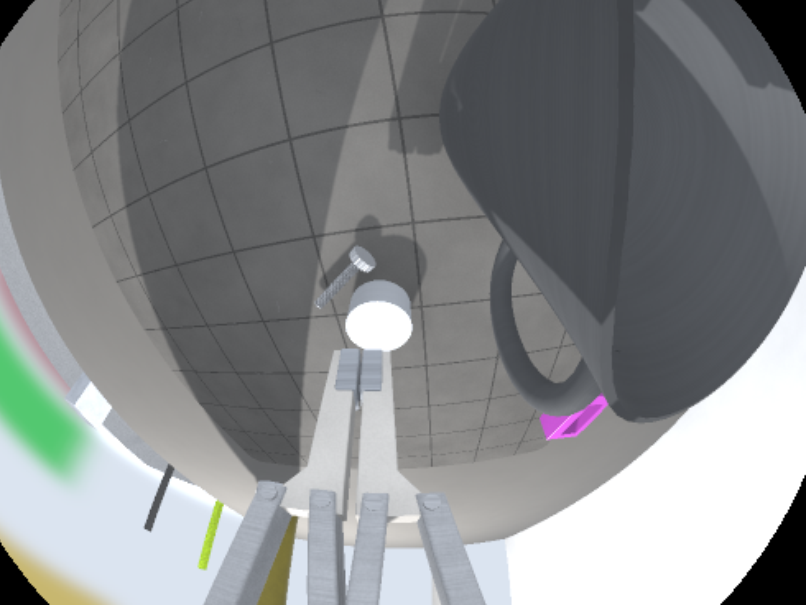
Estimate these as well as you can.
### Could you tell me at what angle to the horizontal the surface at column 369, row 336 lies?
Approx. 0 degrees.

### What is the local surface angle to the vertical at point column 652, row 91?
Approx. 3 degrees.

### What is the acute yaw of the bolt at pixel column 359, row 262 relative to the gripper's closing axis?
Approx. 47 degrees.

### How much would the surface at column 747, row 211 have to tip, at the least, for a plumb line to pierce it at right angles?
Approx. 90 degrees.

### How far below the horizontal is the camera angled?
Approx. 55 degrees.

